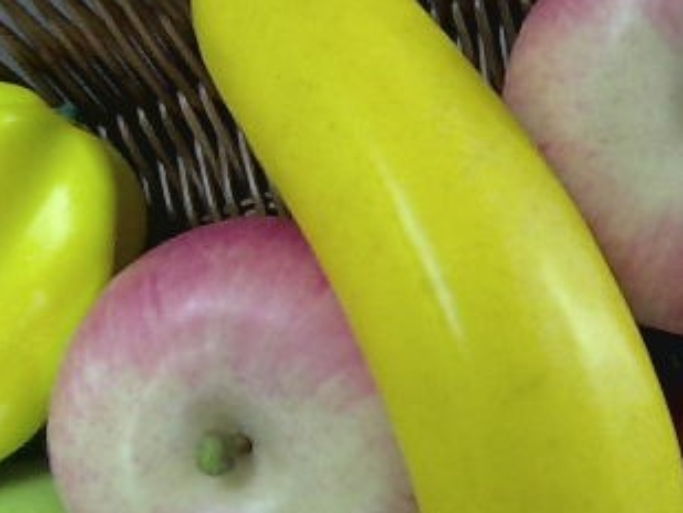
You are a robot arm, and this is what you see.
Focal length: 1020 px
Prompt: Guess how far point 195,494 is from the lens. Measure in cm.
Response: 18.8 centimetres

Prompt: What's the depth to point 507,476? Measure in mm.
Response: 146 millimetres

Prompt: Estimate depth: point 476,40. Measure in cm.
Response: 24.6 centimetres

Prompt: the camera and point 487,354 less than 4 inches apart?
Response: No

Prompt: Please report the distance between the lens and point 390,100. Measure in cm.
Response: 16.5 centimetres

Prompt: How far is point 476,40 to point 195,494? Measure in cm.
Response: 12.6 centimetres

